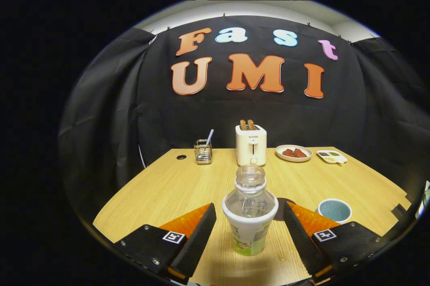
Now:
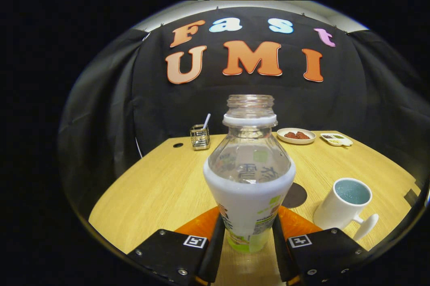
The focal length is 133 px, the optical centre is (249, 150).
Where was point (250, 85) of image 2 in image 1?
[252, 100]
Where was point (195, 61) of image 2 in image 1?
[201, 73]
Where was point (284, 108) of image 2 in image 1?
[284, 125]
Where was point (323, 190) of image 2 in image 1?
[313, 206]
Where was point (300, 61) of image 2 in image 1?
[302, 77]
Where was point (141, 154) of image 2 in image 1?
[144, 162]
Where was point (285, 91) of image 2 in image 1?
[285, 108]
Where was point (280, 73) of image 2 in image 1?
[281, 89]
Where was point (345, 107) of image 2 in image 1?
[343, 123]
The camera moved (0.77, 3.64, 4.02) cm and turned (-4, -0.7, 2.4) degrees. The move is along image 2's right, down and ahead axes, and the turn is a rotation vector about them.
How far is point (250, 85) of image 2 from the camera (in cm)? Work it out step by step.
In image 1: (252, 100)
Lens distortion: too large to triangulate
Depth ≈ 64.1 cm
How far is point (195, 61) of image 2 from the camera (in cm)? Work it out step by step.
In image 1: (201, 73)
Lens distortion: too large to triangulate
Depth ≈ 54.0 cm
